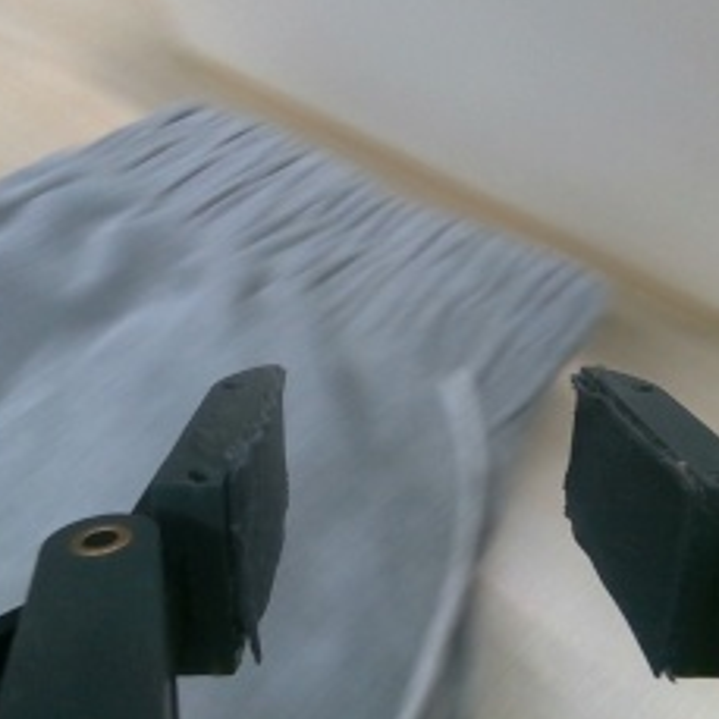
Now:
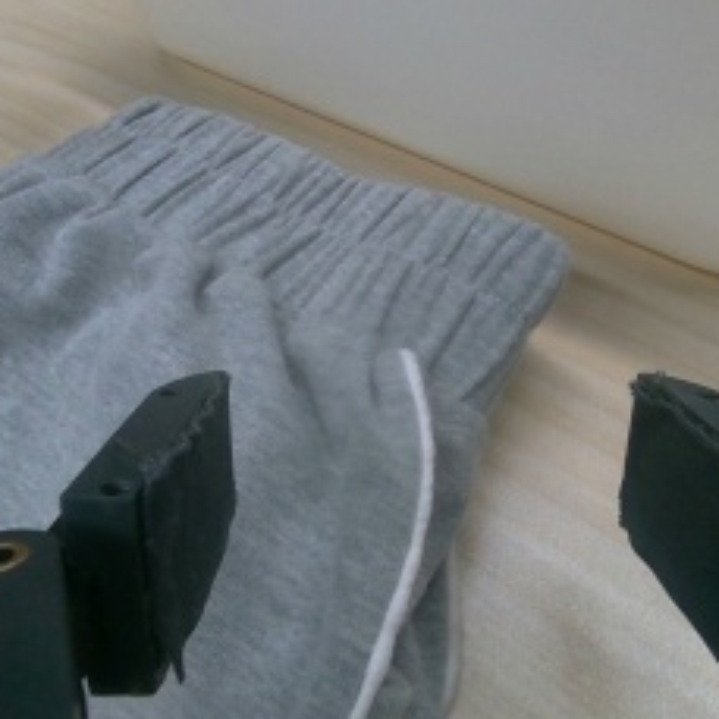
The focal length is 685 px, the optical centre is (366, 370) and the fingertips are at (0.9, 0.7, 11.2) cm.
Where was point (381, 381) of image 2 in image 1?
[426, 398]
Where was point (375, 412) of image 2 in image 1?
[420, 429]
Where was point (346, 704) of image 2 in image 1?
[400, 701]
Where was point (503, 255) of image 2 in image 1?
[552, 286]
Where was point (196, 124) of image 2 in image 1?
[240, 131]
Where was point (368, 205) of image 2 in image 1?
[416, 228]
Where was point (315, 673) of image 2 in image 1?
[366, 673]
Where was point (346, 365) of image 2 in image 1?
[391, 381]
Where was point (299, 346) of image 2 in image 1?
[345, 360]
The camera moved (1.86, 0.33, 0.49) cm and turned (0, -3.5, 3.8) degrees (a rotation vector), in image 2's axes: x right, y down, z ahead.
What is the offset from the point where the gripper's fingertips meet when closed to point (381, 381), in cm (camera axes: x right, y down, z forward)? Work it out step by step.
Same point in image 1: (426, 398)
Lens distortion: small
With the camera's turn undone = (426, 398) rotated by (0, 3.5, -3.8) degrees = (470, 393)
Shift in x = 470 - 381 = 89 px
Pixels from centre = 470 - 366 = 104 px
Depth = (focal length * move right - pixels from centre * move ahead) / shift = (685 * 1.86 - 104 * 0.49) / 89 = (1274.1 - 50.96) / 89 = 1223.14 / 89 = 13.7 cm
Right of the camera = (x - centre x) * depth / focal length = (381 - 366) * 13.7 / 685 = 0.3 cm
Down from the camera = (y - centre y) * depth / focal length = (381 - 370) * 13.7 / 685 = 0.2 cm
Offset = (right, down, depth) - fingertips = (0.3, 0.2, 13.7) - (0.9, 0.7, 11.2) = (-0.6, -0.5, 2.5) cm
If I closed now, would that point be between the fingertips? no
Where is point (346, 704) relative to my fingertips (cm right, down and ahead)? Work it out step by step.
Same point in image 1: (400, 701)
Lens distortion: small
With the camera's turn undone = (400, 701) rotated by (0, 3.5, -3.8) degrees = (464, 699)
Shift in x = 464 - 346 = 118 px
Pixels from centre = 464 - 366 = 98 px
Depth = (focal length * move right - pixels from centre * move ahead) / shift = (685 * 1.86 - 98 * 0.49) / 118 = (1274.1 - 48.02) / 118 = 1226.08 / 118 = 10.4 cm
Right of the camera = (x - centre x) * depth / focal length = (346 - 366) * 10.4 / 685 = -0.3 cm
Down from the camera = (y - centre y) * depth / focal length = (704 - 370) * 10.4 / 685 = 5.1 cm
Offset = (right, down, depth) - fingertips = (-0.3, 5.1, 10.4) - (0.9, 0.7, 11.2) = (-1.2, 4.4, -0.8) cm
If I closed now, would that point be between the fingertips? no
